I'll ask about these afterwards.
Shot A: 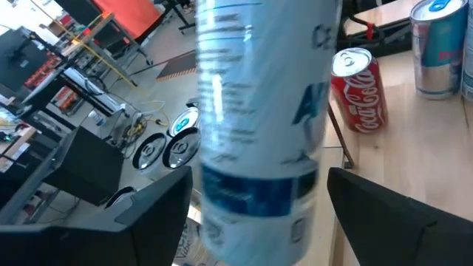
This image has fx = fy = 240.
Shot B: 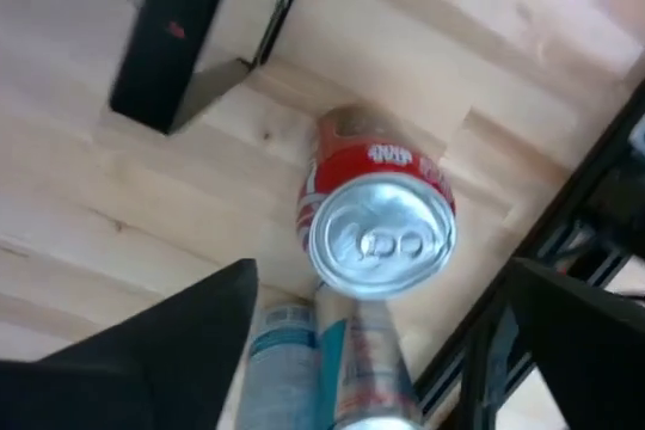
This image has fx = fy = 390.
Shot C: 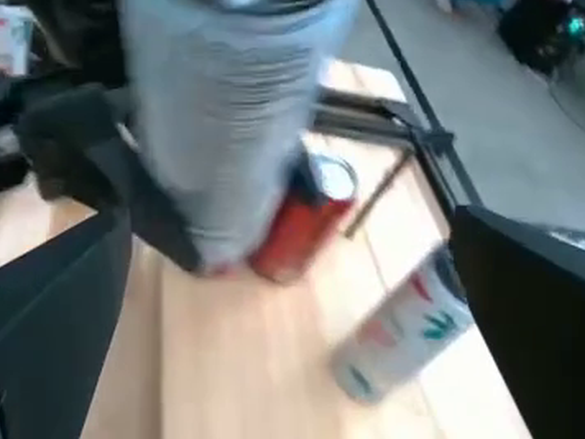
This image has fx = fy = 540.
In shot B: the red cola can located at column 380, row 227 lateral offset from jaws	left: 0.1cm
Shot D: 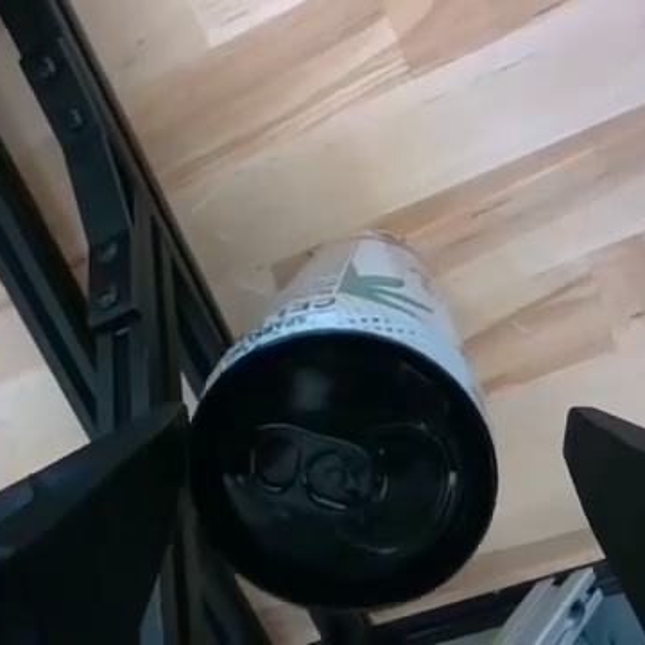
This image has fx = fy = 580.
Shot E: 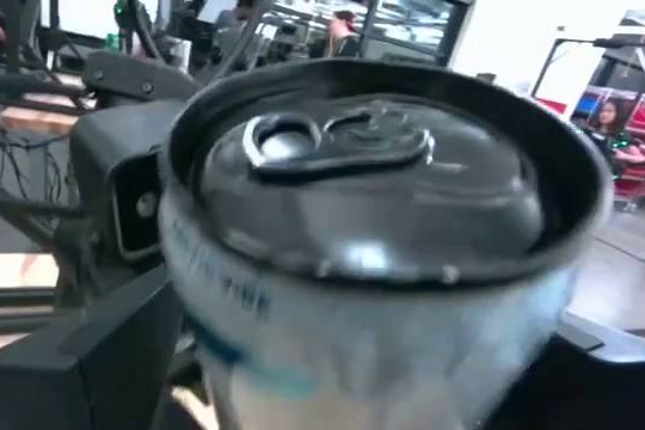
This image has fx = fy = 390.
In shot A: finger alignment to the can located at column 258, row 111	left: 0.3cm, up: 3.4cm
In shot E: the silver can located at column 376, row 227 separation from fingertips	5.1cm
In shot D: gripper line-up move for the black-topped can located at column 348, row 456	left: 0.6cm, down: 0.0cm
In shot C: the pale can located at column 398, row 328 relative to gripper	right: 9.0cm, down: 19.7cm, forward: 20.8cm
